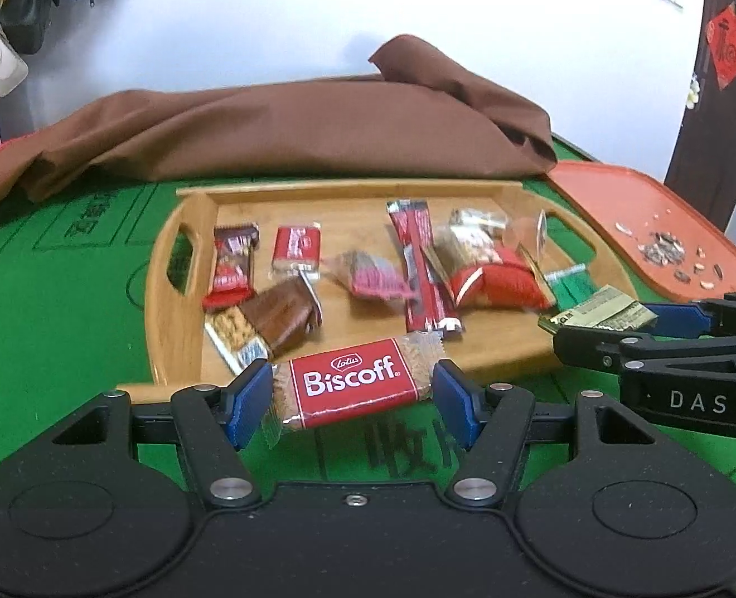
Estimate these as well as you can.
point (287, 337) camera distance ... 234 mm.
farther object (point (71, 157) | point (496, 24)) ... Point (496, 24).
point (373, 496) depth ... 62 mm.
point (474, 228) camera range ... 347 mm.
